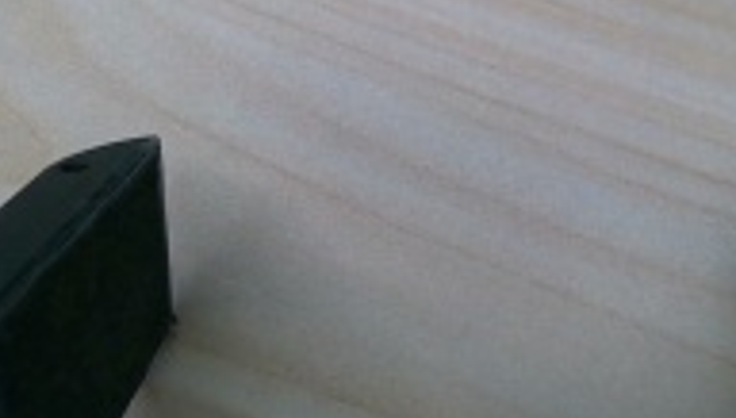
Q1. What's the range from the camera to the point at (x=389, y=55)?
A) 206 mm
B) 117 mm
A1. B

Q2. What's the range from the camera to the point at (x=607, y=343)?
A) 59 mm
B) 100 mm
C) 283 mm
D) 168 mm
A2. B

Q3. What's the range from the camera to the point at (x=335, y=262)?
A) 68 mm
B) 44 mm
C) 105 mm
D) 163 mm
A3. C

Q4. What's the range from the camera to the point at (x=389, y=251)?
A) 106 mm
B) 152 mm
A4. A

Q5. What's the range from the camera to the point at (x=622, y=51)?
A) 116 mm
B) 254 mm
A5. A

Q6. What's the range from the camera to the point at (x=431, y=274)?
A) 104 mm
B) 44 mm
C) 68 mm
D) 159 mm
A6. A

